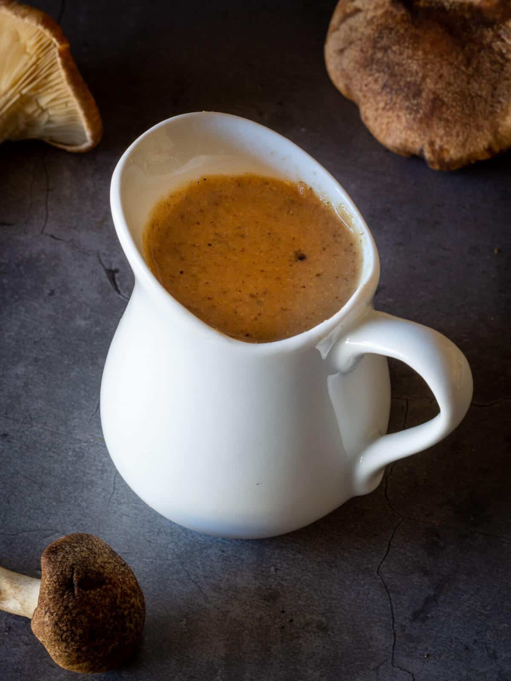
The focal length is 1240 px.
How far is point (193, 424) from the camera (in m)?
0.319
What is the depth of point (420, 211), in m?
0.446
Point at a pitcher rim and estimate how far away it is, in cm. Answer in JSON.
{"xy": [177, 307], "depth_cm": 29.5}
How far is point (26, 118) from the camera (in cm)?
44.0
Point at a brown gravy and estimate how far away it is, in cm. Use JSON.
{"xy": [254, 255], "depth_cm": 32.4}
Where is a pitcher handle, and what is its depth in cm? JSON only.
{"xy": [427, 366], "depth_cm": 29.5}
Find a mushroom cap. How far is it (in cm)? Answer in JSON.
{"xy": [88, 605], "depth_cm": 31.6}
